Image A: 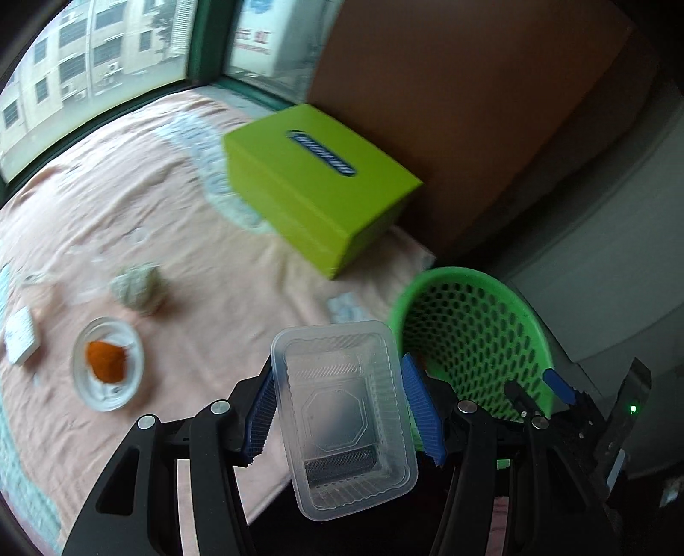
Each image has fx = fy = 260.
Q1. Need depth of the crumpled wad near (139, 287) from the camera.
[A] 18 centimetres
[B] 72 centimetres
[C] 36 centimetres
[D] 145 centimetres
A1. [A]

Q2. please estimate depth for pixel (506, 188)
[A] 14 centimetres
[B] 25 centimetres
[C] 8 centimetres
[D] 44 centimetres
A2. [B]

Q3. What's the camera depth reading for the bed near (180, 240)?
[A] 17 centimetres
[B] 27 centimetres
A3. [B]

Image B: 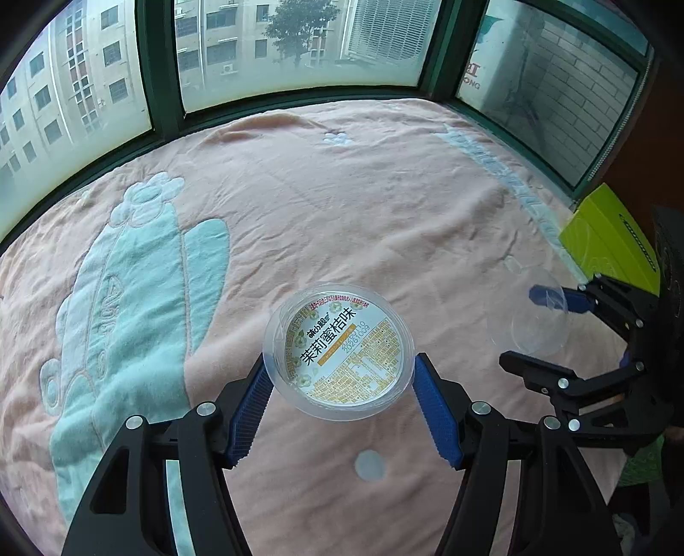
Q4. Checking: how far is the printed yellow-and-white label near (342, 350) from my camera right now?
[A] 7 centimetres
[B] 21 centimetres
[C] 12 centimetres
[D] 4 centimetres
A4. [C]

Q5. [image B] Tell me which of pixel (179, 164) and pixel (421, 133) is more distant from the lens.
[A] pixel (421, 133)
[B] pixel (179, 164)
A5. [A]

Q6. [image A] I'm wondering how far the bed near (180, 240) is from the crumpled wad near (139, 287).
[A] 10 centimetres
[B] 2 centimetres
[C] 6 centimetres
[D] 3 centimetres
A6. [A]

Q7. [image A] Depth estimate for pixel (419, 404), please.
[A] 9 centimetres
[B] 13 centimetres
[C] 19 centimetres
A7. [A]

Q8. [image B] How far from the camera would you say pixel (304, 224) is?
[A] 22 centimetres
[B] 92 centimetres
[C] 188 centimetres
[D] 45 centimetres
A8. [A]

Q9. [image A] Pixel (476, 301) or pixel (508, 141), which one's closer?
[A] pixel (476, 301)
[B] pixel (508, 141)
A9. [B]

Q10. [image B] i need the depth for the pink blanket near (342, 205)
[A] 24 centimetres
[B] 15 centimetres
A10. [A]

